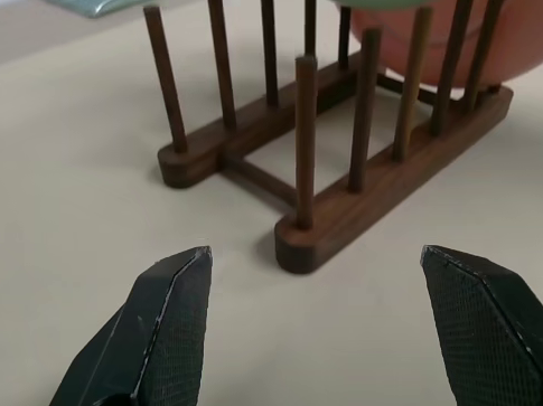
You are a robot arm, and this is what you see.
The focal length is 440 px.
foreground pick, the surface at (219, 160) vs the surface at (114, 352): surface at (114, 352)
3D distance between the surface at (219, 160) and the surface at (449, 313) (centimetres): 19.4
distant one of the surface at (439, 161), the surface at (449, 313): surface at (439, 161)
depth at the surface at (258, 225) (centimetres): 22.8
the surface at (421, 160) depth (from camera) (centimetres): 24.6
true distance the surface at (421, 160) to the surface at (258, 225) (centimetres): 9.9
lens-to-surface at (303, 126) distance (centimetres): 17.5
